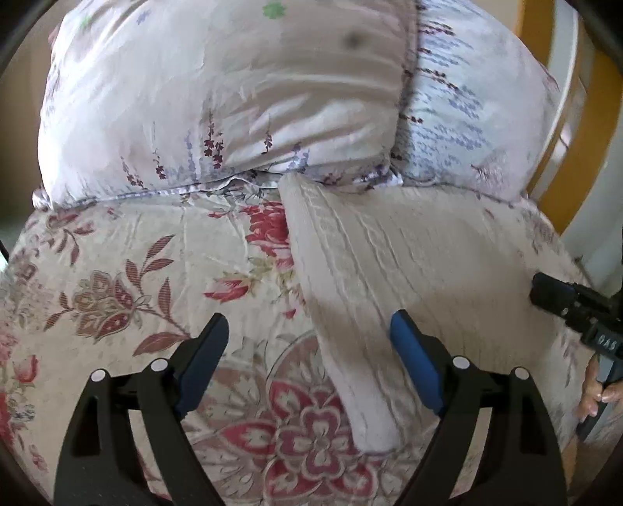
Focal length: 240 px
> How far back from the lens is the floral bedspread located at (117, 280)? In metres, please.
Relative to the camera, the floral bedspread located at (117, 280) sits at a depth of 0.167 metres.
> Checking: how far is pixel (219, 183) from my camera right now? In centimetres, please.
In this image, the depth of pixel (219, 183) is roughly 26.4 centimetres.
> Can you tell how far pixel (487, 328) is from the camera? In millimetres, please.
The estimated depth of pixel (487, 328) from the camera is 126 millimetres.
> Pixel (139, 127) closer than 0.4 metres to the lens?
Yes
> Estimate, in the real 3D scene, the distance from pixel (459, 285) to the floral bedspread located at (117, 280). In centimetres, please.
A straight line from pixel (459, 285) to the floral bedspread located at (117, 280) would be 28.5 centimetres long.
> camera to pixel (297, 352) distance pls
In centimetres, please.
From the lens, pixel (297, 352) is about 15.7 centimetres away.
